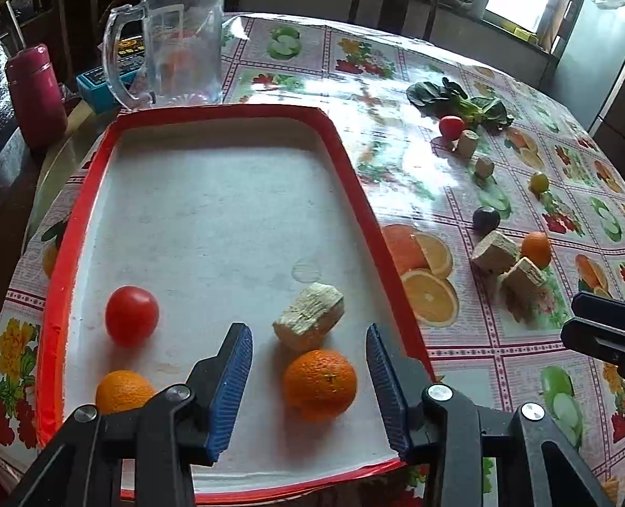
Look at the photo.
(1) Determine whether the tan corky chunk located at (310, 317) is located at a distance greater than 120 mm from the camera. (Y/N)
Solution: Y
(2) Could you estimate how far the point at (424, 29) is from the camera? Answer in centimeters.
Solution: The depth is 121.5 cm.
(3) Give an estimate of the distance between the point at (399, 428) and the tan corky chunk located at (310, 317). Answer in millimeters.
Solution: 97 mm or so.
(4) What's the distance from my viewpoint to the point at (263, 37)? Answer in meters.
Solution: I'd estimate 0.401 m.
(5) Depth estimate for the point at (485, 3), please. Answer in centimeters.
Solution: 113.1 cm.
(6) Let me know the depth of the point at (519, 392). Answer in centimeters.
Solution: 18.1 cm.
